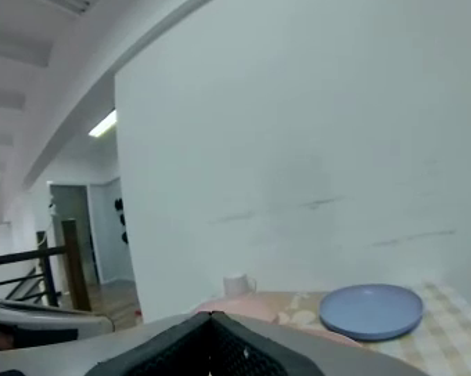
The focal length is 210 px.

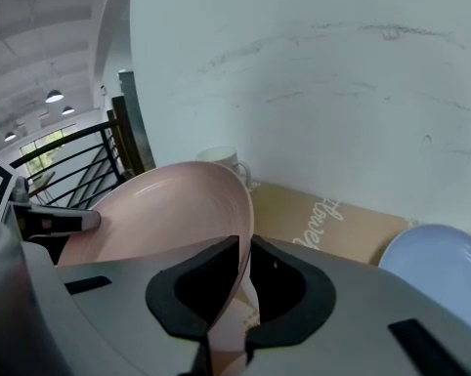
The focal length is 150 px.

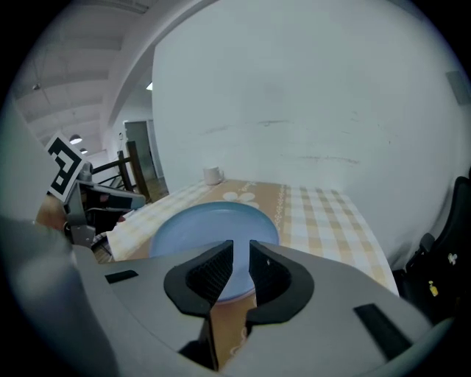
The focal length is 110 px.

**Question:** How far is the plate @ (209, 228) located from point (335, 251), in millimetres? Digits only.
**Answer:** 287

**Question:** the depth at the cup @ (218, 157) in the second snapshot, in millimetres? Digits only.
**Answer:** 264

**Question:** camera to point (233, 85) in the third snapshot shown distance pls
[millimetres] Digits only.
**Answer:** 436

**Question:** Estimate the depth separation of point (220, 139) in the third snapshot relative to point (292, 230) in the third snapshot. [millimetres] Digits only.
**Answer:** 331

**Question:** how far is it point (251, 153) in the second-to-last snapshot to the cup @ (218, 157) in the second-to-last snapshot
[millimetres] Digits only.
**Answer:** 97

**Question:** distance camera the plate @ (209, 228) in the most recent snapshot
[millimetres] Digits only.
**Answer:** 245

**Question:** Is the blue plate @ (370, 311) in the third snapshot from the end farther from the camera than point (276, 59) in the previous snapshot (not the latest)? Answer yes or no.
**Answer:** yes

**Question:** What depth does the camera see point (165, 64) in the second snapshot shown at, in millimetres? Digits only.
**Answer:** 376

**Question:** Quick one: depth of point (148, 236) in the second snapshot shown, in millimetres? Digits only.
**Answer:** 174

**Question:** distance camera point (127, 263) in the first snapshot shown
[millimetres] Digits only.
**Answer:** 4270

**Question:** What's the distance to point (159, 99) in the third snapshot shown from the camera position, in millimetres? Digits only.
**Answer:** 668

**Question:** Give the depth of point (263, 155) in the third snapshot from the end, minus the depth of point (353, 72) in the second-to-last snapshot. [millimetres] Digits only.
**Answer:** 610

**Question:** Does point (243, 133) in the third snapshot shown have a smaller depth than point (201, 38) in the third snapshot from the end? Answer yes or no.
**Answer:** yes

